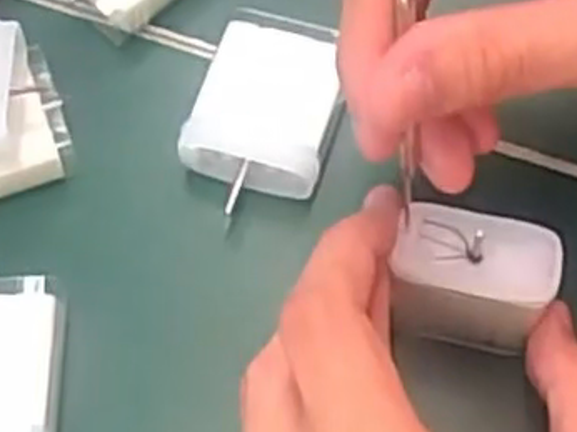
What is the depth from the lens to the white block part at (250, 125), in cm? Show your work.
Edges: (232, 18), (231, 212)
Actual size parallel to the image plane ≈ 5.9 cm
Apparent size = √((232 - 231)² + (212 - 18)²) = 194 px
Focal length ≈ 1120 px
Depth = focal length · actual size / apparent size = 1120 · 5.9 / 194 = 34.1 cm
